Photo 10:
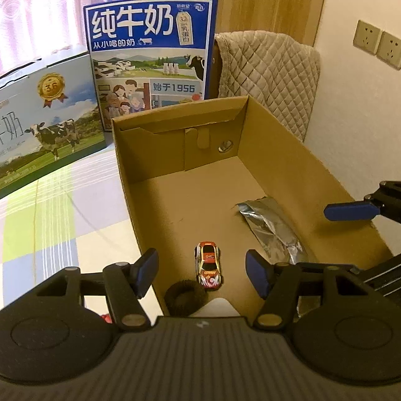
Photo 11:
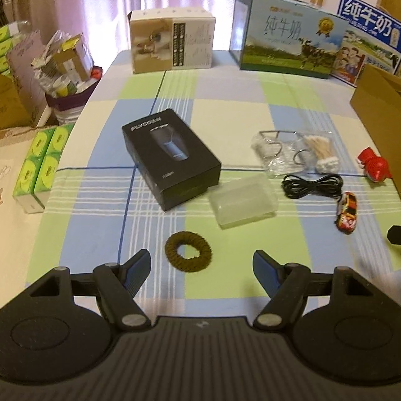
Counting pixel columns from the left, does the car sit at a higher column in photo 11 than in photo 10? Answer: yes
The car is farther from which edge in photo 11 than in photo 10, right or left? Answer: left
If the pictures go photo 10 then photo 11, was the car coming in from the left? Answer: yes
